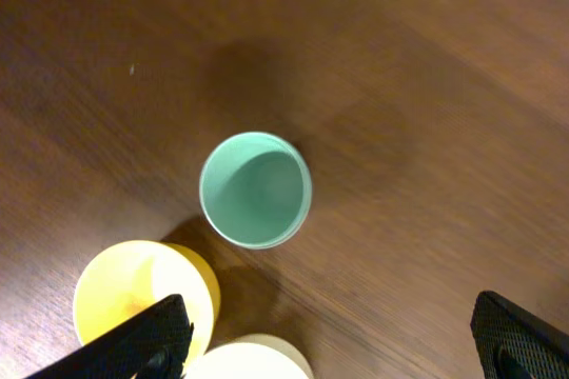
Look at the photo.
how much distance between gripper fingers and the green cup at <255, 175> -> 23 cm.
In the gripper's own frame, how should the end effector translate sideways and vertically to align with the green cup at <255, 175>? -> 7 cm to the left / 5 cm down.
